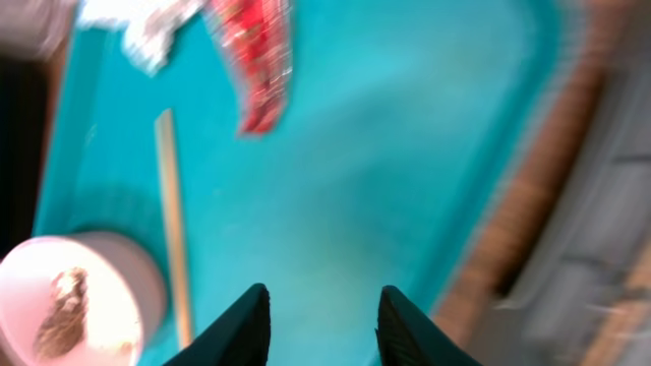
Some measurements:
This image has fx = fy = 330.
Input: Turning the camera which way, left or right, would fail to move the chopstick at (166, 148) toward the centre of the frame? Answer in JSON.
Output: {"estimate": "right"}
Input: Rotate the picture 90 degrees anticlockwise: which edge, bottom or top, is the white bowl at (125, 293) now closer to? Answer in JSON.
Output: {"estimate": "bottom"}
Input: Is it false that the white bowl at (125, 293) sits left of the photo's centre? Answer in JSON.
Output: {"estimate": "no"}
